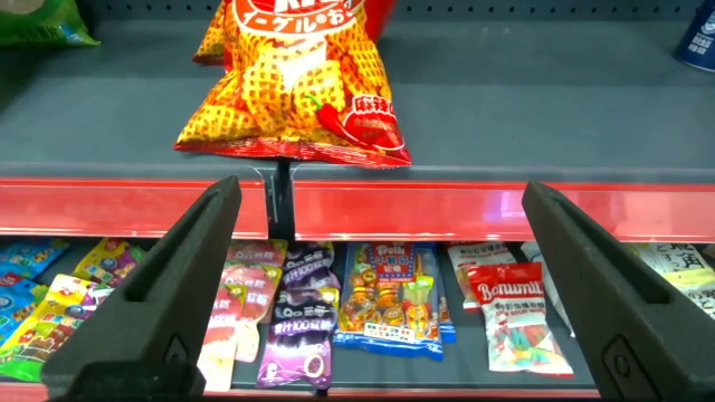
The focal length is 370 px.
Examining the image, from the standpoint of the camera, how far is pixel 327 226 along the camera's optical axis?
0.763ft

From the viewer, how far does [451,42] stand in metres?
0.396

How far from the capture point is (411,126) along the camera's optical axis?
27.2 centimetres

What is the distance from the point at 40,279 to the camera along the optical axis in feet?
1.985

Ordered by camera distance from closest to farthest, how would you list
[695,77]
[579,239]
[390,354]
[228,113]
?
[579,239], [228,113], [695,77], [390,354]

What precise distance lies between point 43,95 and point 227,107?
0.697ft

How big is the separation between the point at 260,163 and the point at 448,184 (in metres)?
0.117

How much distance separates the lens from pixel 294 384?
0.526 m

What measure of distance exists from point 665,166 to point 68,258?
816 mm

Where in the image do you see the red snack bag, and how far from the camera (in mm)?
[295, 89], 201 mm

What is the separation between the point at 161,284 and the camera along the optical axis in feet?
0.262

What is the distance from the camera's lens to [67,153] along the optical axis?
0.791 ft

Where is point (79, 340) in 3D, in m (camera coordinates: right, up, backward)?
(-0.050, -0.024, -0.067)

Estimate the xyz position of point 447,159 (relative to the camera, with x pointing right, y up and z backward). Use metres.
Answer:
(0.060, 0.033, -0.240)

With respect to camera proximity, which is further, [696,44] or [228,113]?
[696,44]

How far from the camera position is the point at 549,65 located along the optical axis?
360 mm

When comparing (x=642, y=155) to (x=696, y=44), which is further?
(x=696, y=44)
